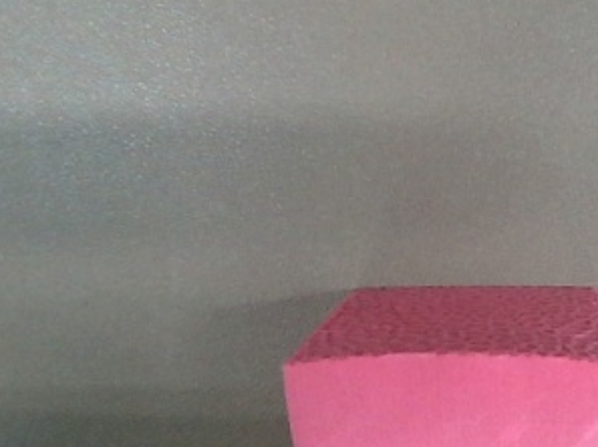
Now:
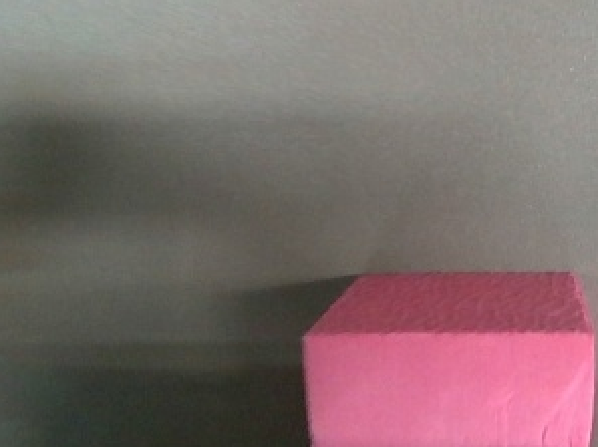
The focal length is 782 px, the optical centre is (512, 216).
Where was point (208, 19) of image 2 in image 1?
[200, 24]
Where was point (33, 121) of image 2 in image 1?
[3, 138]
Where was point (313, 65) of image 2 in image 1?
[317, 76]
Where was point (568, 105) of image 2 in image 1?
out of view
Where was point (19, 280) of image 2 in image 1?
out of view
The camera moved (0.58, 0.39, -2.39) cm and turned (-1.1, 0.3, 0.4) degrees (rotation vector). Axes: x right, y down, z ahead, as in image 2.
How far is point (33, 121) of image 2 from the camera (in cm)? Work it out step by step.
Same point in image 1: (3, 138)
Lens distortion: small
Corrected for the turn = (3, 138) rotated by (1.1, -0.3, -0.4) degrees = (-4, 126)
Shift in x = -4 − 33 = -37 px
Pixels from centre = -4 − 512 = -516 px
Depth = (focal length × move right − pixels from centre × move ahead) / shift = (782 × 0.58 − (-516) × (-2.39)) / (-37) = (453.56 − 1233.24) / (-37) = -779.68 / (-37) = 21.1 cm
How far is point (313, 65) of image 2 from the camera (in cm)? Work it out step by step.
Same point in image 1: (317, 76)
Lens distortion: small
Corrected for the turn = (317, 76) rotated by (1.1, -0.3, -0.4) degrees = (311, 62)
Shift in y = 62 − 65 = -3 px, too small to triangulate
Depth by eye ≈ 20.8 cm
